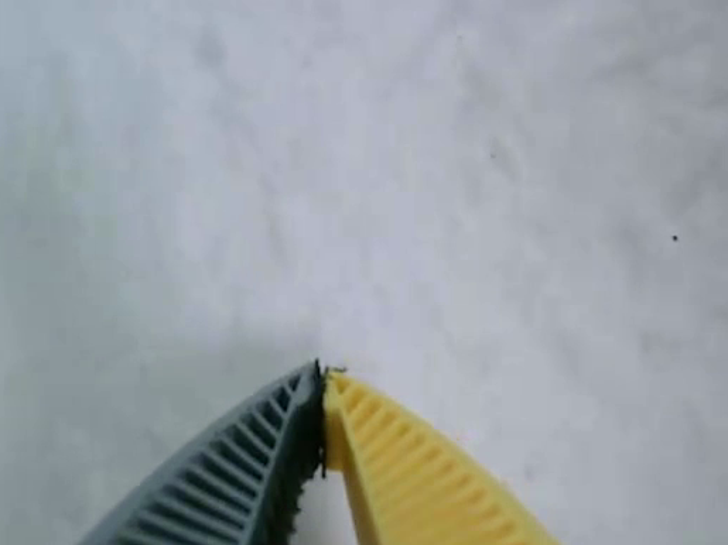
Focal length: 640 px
Input: Measure the spot at pixel x=656, y=198 to the spot at pixel x=494, y=342, straight line. (Unit: centimeters) Reply in plain English.
Output: The distance is about 4.8 cm.
Input: How far away from the viewer does the spot at pixel x=593, y=466 sit, in centimeters? Reply in plain English.
Output: It's roughly 13.3 cm from the lens.
Input: How far does the camera sit from the spot at pixel x=656, y=198, in centimeters? Reply in plain English.
Output: The spot at pixel x=656, y=198 sits about 14.1 cm away.
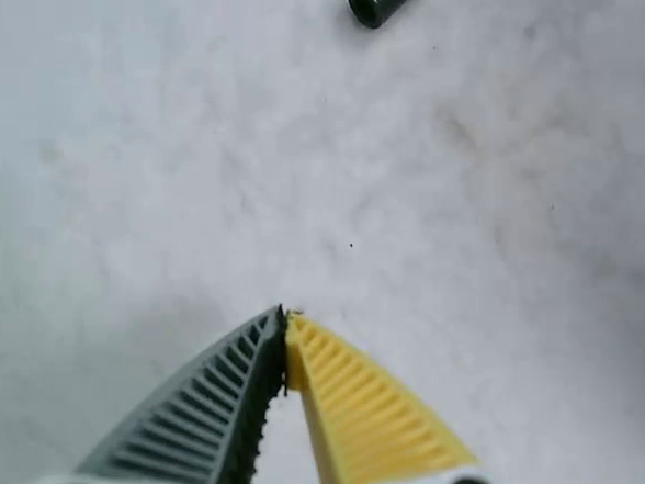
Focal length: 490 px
Input: Measure the spot at pixel x=123, y=67 to the spot at pixel x=262, y=346, straight line. (Unit: centimeters) Reply in plain English.
Output: The distance is about 14.3 cm.
Input: How far away from the viewer does the spot at pixel x=292, y=436 sit, in centimeters? Reply in plain English.
Output: It's roughly 16.2 cm from the lens.
Input: How far does the camera sit from the spot at pixel x=305, y=184, in centimeters? Reply in plain English.
Output: The spot at pixel x=305, y=184 sits about 18.4 cm away.
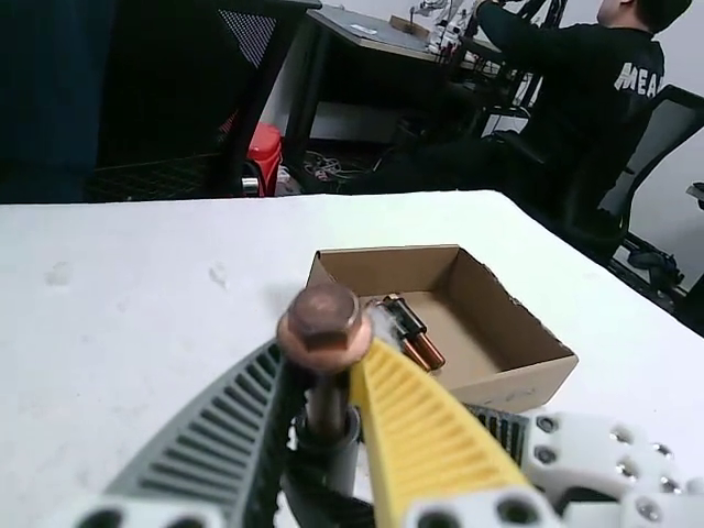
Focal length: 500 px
Input: Measure the spot at pixel x=363, y=377 to the spot at pixel x=508, y=208, straight line. (Unit: centimeters) Reply in plain English.
Output: The distance is about 66.6 cm.
Input: How far away from the viewer does the spot at pixel x=428, y=44 sit, in centimeters? Reply in plain English.
Output: It's roughly 203.3 cm from the lens.
Input: How far does the camera sit from the spot at pixel x=254, y=256, in centimeters? Reply in plain English.
Output: The spot at pixel x=254, y=256 sits about 43.8 cm away.
